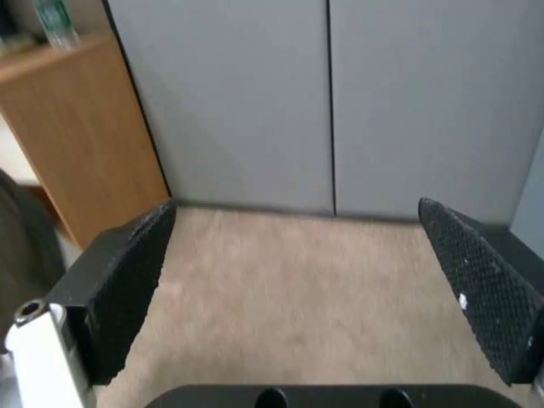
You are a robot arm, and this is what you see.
Question: The point at [340, 120] is how far from the point at [31, 24] (cm)? Digits only.
Answer: 91.4

Question: What is the distance between the camera and the point at [366, 132] (cm)? Digits only.
Answer: 65.2

Question: In three-dimensional space, how far apart are the point at [366, 132] and the point at [213, 124] (cm)? Digits only.
Answer: 41.1

Question: The point at [340, 120] is how far from the camera (cm)? Digits only.
Answer: 65.9

Question: Farther one, the point at [213, 124] or the point at [402, 300]?
Answer: point at [213, 124]

Question: Say the depth of the point at [31, 24]. Report lengths in cm. Digits only.
Answer: 80.4

Question: Does the point at [160, 101] or the point at [16, 144] sit farther from the camera?
Answer: point at [160, 101]

